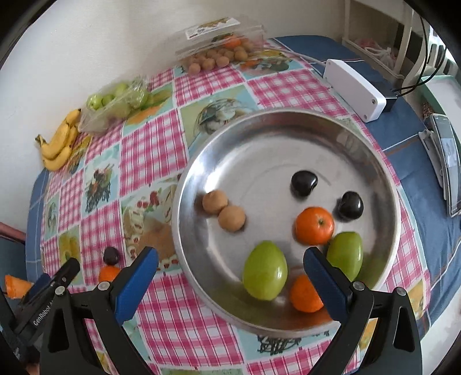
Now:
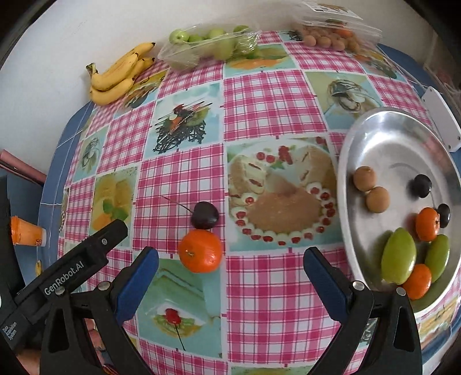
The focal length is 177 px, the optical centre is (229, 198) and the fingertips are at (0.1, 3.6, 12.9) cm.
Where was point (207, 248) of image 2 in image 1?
[109, 277]
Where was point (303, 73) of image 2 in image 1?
[178, 112]
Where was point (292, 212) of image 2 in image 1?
[162, 243]
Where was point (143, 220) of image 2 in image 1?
[87, 264]
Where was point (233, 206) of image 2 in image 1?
[128, 246]
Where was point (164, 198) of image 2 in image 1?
[94, 246]
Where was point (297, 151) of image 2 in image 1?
[162, 193]
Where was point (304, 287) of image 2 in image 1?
[181, 302]
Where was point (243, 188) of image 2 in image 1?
[131, 231]
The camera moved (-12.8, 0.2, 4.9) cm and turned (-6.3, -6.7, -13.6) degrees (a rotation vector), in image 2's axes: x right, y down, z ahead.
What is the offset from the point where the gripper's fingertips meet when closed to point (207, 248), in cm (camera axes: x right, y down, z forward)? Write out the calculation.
Same point in image 1: (109, 277)
Lens distortion: too large to triangulate
Estimated depth ≈ 14.3 cm
Right of the camera ≈ -1.9 cm
Down from the camera ≈ 4.2 cm
Offset = (right, down, depth) − fingertips = (-1.9, 4.2, 14.3) − (0.1, 3.6, 12.9) = (-2.0, 0.6, 1.4) cm
If I closed now, would that point be between the fingertips? maybe
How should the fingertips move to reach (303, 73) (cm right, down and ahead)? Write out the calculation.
Same point in image 1: (178, 112)
Lens distortion: too large to triangulate
Estimated depth ≈ 20.2 cm
Right of the camera ≈ 11.1 cm
Down from the camera ≈ -18.8 cm
Offset = (right, down, depth) − fingertips = (11.1, -18.8, 20.2) − (0.1, 3.6, 12.9) = (11.0, -22.4, 7.3) cm
If I closed now, would that point be between the fingertips? no
